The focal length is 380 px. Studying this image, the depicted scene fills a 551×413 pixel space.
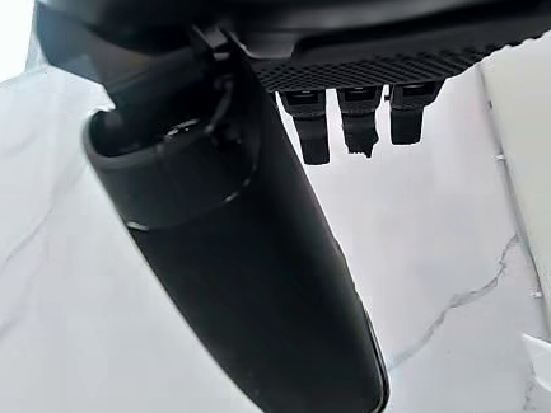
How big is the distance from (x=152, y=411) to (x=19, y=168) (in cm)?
62.6

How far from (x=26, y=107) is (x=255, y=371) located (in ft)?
3.600

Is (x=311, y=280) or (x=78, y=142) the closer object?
(x=311, y=280)

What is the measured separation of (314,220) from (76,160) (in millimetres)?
882

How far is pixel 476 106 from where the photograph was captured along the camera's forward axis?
594 millimetres

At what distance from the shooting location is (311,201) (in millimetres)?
79

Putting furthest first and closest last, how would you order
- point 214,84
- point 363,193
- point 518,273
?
point 363,193, point 518,273, point 214,84

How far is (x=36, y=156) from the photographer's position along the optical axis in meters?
0.914

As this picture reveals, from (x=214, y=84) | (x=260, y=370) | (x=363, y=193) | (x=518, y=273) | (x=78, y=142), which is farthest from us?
(x=78, y=142)

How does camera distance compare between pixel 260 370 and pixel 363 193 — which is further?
pixel 363 193

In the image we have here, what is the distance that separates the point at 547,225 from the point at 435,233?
15.8cm

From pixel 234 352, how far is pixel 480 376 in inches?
22.39

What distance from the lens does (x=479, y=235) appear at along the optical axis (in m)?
0.557

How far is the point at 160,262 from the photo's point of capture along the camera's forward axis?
7.1 centimetres

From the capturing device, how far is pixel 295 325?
0.265ft

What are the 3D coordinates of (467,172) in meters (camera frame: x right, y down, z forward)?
(0.305, -0.055, 0.581)

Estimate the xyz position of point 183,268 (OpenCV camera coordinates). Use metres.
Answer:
(-0.016, 0.011, 0.071)

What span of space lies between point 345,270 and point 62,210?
865 mm

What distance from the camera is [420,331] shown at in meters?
0.568

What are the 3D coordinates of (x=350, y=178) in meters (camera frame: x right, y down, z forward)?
(0.134, -0.050, 0.665)

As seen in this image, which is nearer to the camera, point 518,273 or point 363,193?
point 518,273

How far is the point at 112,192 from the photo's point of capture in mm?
65

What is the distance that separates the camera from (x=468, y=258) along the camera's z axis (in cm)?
55.8
